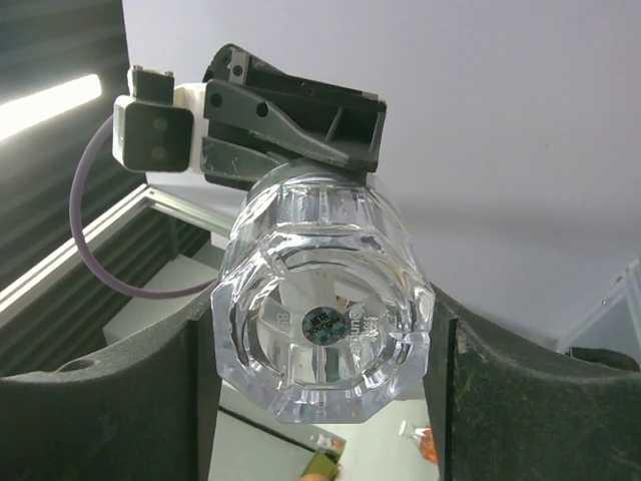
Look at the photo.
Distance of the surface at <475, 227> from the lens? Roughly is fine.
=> approximately 67 centimetres
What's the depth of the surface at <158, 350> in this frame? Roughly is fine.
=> approximately 8 centimetres
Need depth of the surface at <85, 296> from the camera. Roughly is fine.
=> approximately 279 centimetres
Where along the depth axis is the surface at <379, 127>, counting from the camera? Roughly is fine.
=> approximately 21 centimetres
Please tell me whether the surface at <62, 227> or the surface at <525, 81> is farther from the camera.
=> the surface at <62, 227>
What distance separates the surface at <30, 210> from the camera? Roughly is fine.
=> approximately 211 centimetres
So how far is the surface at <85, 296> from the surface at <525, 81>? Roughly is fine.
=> approximately 309 centimetres
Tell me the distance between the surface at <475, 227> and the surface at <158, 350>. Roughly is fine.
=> approximately 65 centimetres
